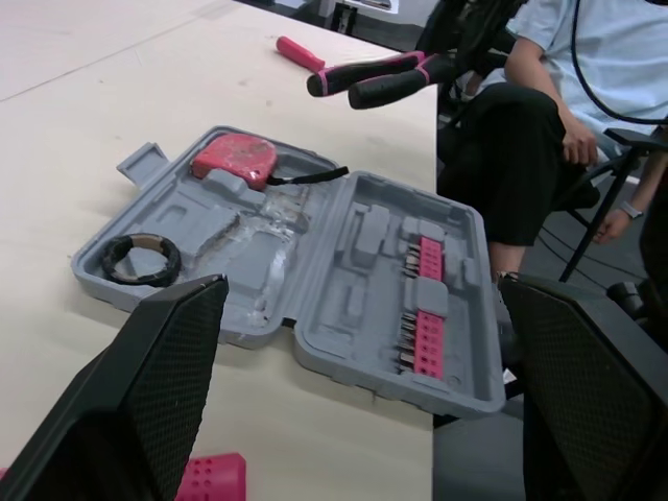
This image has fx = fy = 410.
(1) Is the spot at pixel (305,459) further away from the camera than the spot at pixel (504,143)?
Solution: No
(2) From this vantage point, how far off is the spot at pixel (400,334)?
Solution: 0.250 metres
(3) is the camera less than 0.1 metres away from the spot at pixel (406,426)
Solution: No
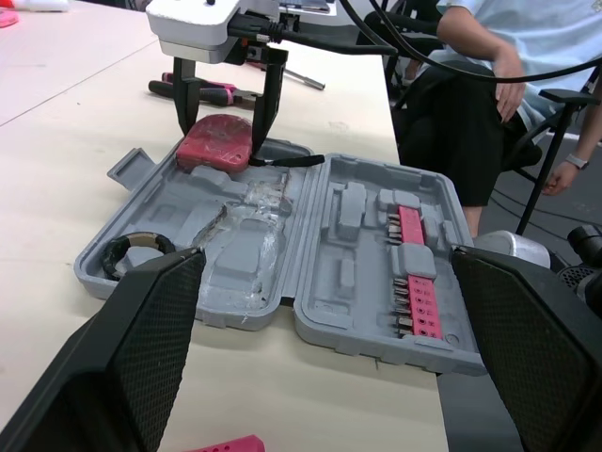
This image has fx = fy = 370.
(4) Is the spot at pixel (371,138) further away from the camera than the spot at pixel (501,72)?
Solution: No
(5) From this vantage point, how far off is the spot at pixel (474,161)?
Solution: 0.899 metres
(6) is the camera less than 0.2 metres away from the spot at pixel (382,151)
Solution: No
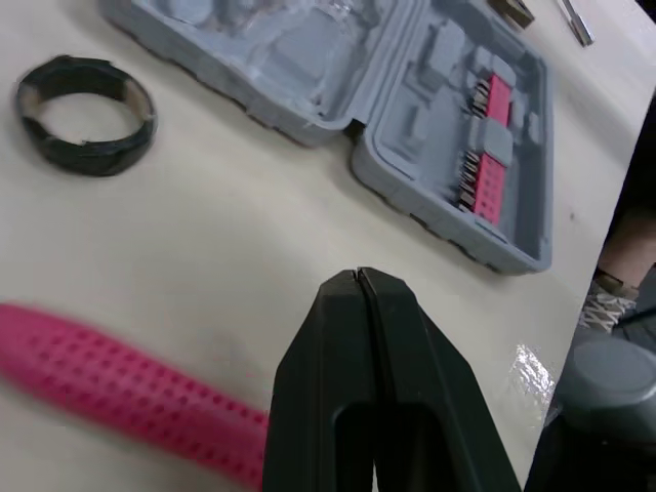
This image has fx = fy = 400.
(7) Is the spot at pixel (173,123) further away from the camera than the spot at pixel (644,19)?
Solution: No
(8) From this vantage point, how far off is the spot at pixel (28,189)?
Solution: 0.133 metres
(9) is the camera less than 0.16 metres away from the spot at pixel (18,397)
Solution: Yes
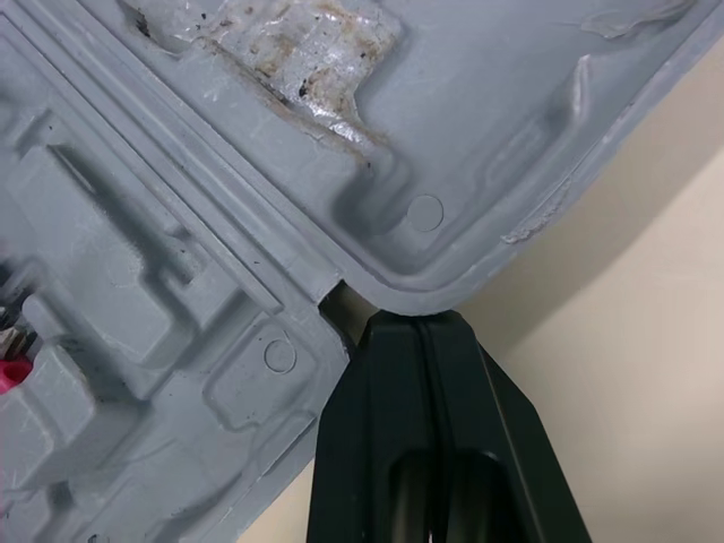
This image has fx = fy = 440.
(10) From this vantage point, how far off is the spot at pixel (289,470)?
Solution: 0.097 metres
(11) is the camera less than 0.04 metres away from the spot at pixel (663,460)
Solution: No
